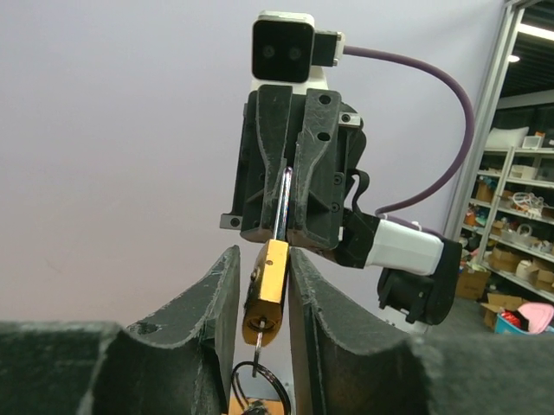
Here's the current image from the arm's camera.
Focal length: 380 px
<question>Who's closer to the camera, the key near column 259, row 333 or the spot at column 108, row 395?</question>
<answer>The spot at column 108, row 395 is in front.</answer>
<question>Need the farther of the spot at column 351, row 28 and the brass padlock near column 267, row 290 from the camera.</question>
<answer>I think the spot at column 351, row 28.</answer>
<question>Range to the spot at column 170, row 28 (centimetres)?</question>
<answer>The depth is 71.2 cm.</answer>
<question>Which would the camera see as farther away: the spot at column 347, row 261 or the spot at column 289, row 99?</question>
<answer>I'd go with the spot at column 347, row 261.</answer>
<question>If I drew a straight line from the spot at column 289, row 99 to the key near column 259, row 333, how long would it be (centimetres)?</question>
<answer>Approximately 15.7 cm.</answer>
